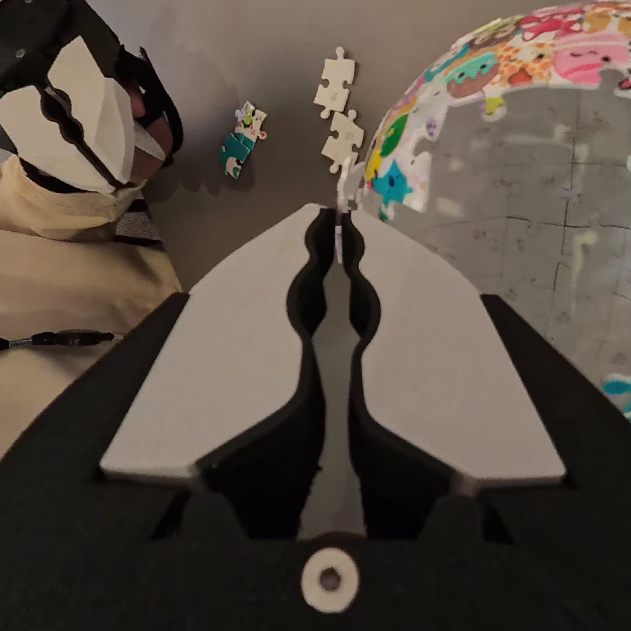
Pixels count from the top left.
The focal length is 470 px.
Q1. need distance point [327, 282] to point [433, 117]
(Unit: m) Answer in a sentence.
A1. The straight-line distance between point [327, 282] and point [433, 117] is 0.209 metres.

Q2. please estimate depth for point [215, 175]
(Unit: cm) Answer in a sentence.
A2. The range from the camera to point [215, 175] is 38.2 centimetres.

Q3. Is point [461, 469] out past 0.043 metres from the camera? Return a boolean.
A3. True

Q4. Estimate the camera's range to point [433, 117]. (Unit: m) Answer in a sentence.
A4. The z-distance from the camera to point [433, 117] is 0.113 metres.

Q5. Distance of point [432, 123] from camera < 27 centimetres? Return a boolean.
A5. True

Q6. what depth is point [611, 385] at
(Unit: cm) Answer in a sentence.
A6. The range from the camera to point [611, 385] is 10.8 centimetres.

